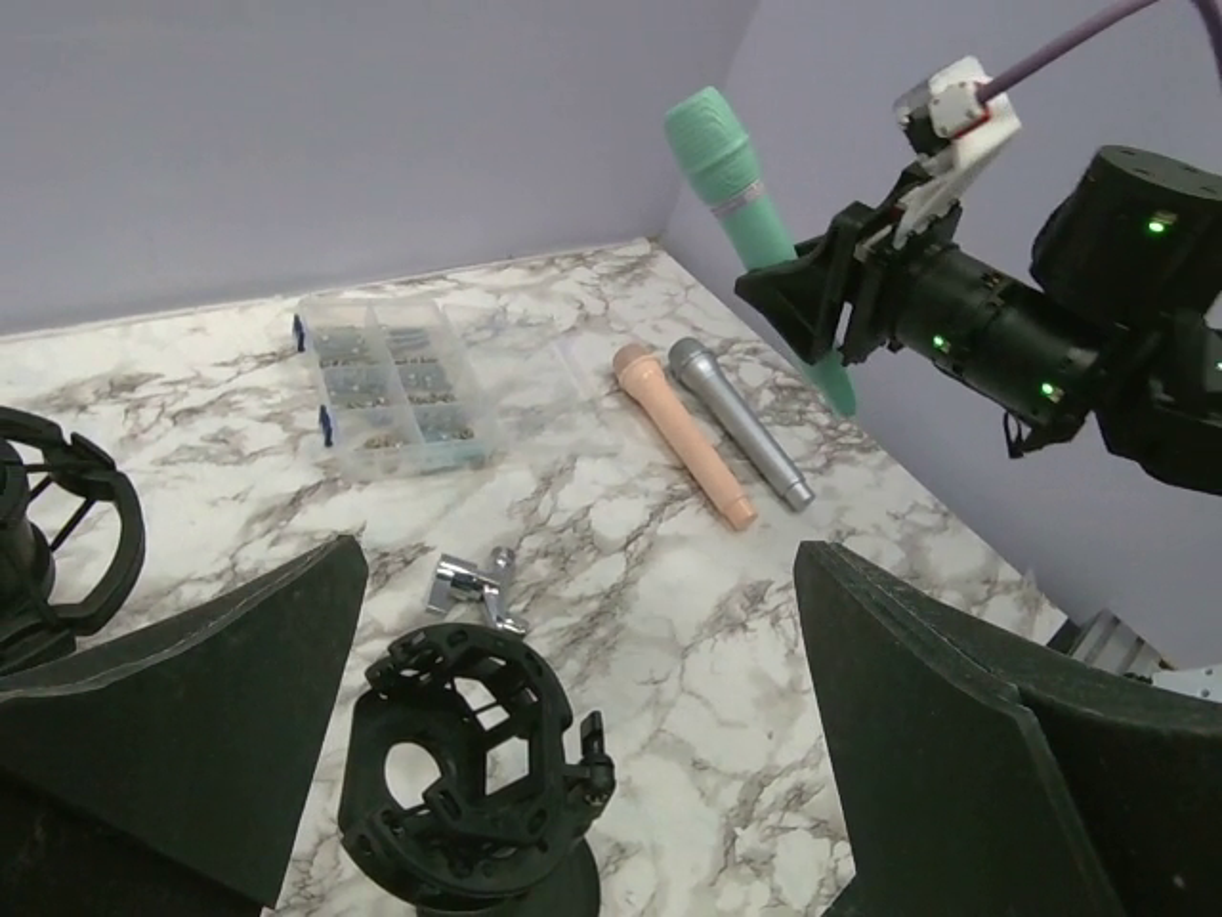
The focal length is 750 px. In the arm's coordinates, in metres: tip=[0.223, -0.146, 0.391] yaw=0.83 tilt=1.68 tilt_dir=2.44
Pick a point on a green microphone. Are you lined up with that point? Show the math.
Green microphone: at (711, 144)
Going straight down, the gripper lands at: (460, 831)
Offset right in the picture ≈ 0.076 m
Offset up in the picture ≈ 0.363 m
Picture right, in the arm's axes = (cos(yaw), sin(yaw)) = (cos(0.83), sin(0.83)) = (0.675, 0.738)
Picture up, in the arm's axes = (-sin(yaw), cos(yaw)) = (-0.738, 0.675)
Move = offset right × picture right + offset up × picture up = 0.076 × (0.675, 0.738) + 0.363 × (-0.738, 0.675) = (-0.217, 0.301) m
Target = tip + move = (0.223, -0.146) + (-0.217, 0.301) = (0.006, 0.155) m
Distance to move = √((-0.217)² + 0.301²) = 0.371 m
Lined up (within 0.02 m)? 0.371 ≥ 0.02, so no
